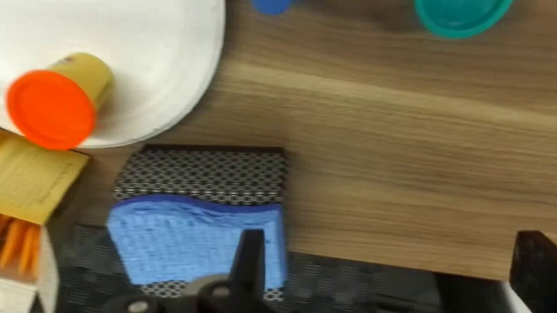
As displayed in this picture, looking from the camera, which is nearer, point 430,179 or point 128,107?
point 128,107

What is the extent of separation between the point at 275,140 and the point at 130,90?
10.9cm

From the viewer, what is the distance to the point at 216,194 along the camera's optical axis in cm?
30.9

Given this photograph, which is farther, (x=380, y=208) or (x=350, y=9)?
(x=380, y=208)

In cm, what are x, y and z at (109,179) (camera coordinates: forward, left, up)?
(38.5, 13.7, -1.9)

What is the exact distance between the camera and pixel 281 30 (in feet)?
1.01

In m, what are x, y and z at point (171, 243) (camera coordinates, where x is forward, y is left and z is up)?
(0.307, 0.070, -0.057)

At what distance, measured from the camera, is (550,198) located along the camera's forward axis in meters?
0.36

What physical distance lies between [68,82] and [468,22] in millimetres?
227

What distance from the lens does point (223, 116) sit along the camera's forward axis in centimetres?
34.5

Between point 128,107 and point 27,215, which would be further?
point 128,107

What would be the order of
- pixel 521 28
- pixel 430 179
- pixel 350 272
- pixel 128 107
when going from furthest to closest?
pixel 350 272
pixel 430 179
pixel 128 107
pixel 521 28

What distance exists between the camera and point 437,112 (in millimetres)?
331

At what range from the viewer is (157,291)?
33.9cm

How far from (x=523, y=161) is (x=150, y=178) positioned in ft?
0.91

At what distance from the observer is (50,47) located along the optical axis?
324 millimetres

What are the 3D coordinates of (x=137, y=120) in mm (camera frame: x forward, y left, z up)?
(337, 100, 25)

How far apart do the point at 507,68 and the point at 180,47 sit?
0.22 metres

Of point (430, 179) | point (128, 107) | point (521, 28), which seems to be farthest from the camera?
point (430, 179)

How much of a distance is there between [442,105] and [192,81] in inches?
6.85

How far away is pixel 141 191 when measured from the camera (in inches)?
12.26

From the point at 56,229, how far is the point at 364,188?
230mm

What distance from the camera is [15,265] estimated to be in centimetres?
33.7
